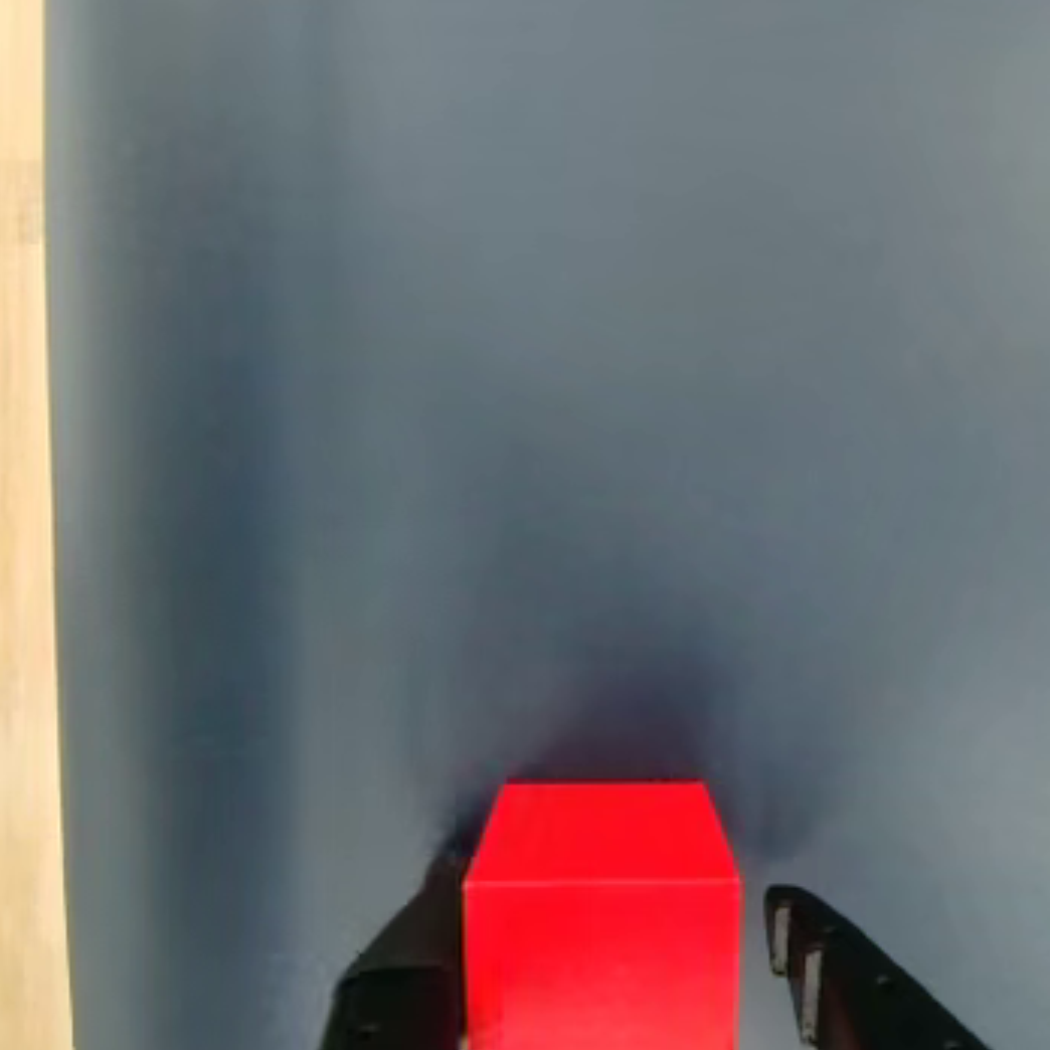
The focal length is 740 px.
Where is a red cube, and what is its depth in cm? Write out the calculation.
Location: (604, 948)
Endpoints: (463, 956), (740, 956)
Size in the image = 740 - 463 = 277 px
Physical size ≈ 3.5 cm
Distance from the camera = focal length × physical size / size in the image = 740 × 3.5 / 277 = 9.4 cm
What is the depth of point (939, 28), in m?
0.121
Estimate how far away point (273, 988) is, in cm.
13.9
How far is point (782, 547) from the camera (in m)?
0.129
